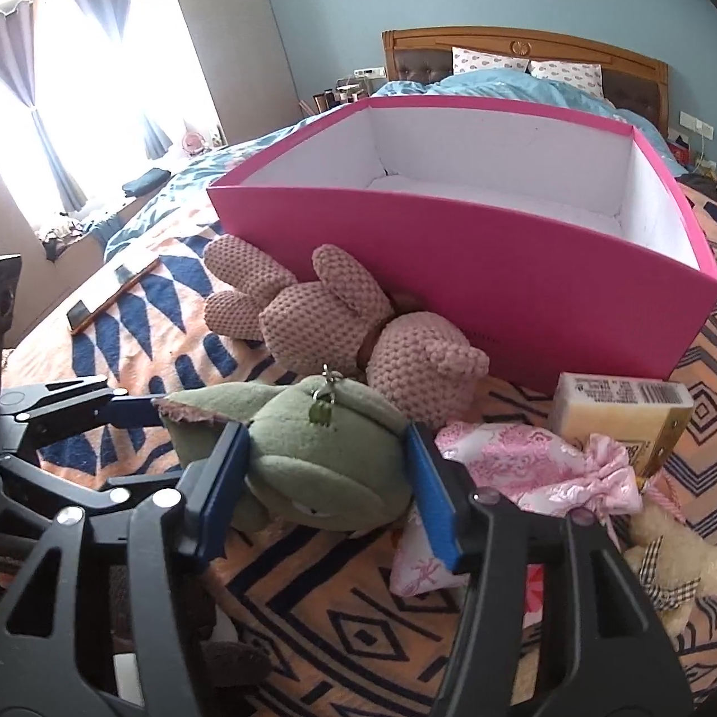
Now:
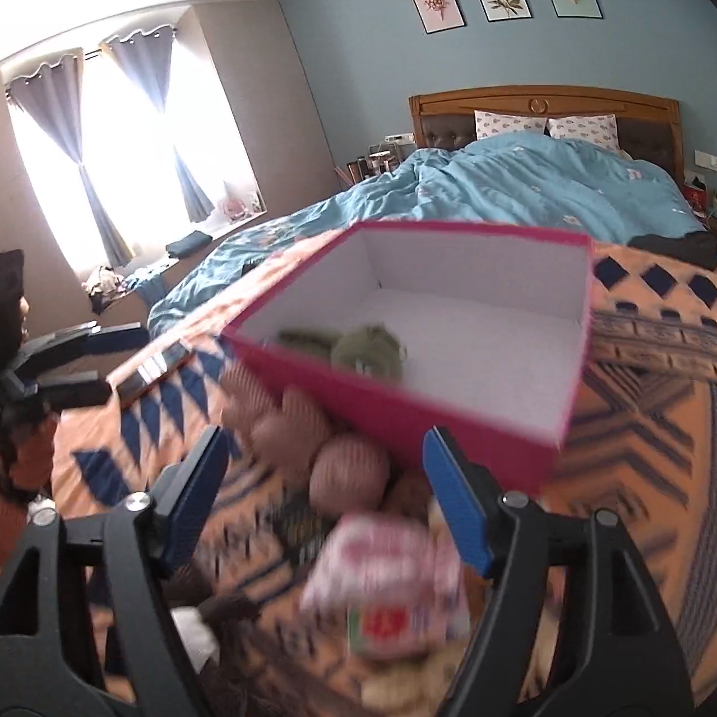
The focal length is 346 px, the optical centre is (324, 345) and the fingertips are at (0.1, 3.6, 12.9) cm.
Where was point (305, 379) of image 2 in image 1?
[339, 221]
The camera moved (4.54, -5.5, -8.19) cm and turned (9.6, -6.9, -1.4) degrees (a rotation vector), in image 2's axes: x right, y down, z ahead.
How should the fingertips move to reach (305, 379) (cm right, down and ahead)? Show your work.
In image 1: (339, 221)
Lens distortion: small
Corrected for the turn = (339, 221) rotated by (-9.6, 6.9, 1.4) degrees = (382, 283)
Shift in y = 283 - 379 = -96 px
Pixels from centre = 283 - 345 = -62 px
Depth = (focal length * move down - pixels from centre * move ahead) / shift = (346 * (-5.5) - (-62) * (-8.19)) / (-96) = (-1903 - 507.78) / (-96) = -2410.78 / (-96) = 25.1 cm
Right of the camera = (x - centre x) * depth / focal length = (305 - 324) * 25.1 / 346 = -1.4 cm
Down from the camera = (y - centre y) * depth / focal length = (379 - 345) * 25.1 / 346 = 2.5 cm
Offset = (right, down, depth) - fingertips = (-1.4, 2.5, 25.1) - (0.1, 3.6, 12.9) = (-1.5, -1.1, 12.2) cm
Would the fingertips close on that exact spot? no
